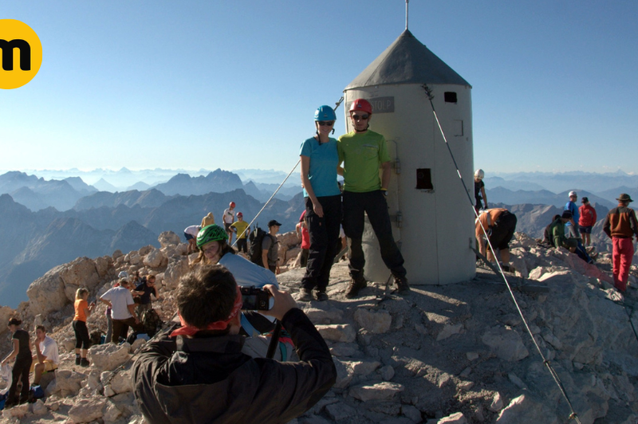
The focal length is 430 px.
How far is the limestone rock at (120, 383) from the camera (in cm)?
505.1
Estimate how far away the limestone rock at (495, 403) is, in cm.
410.9
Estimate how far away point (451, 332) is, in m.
4.891
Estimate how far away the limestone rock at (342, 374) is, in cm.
434.8
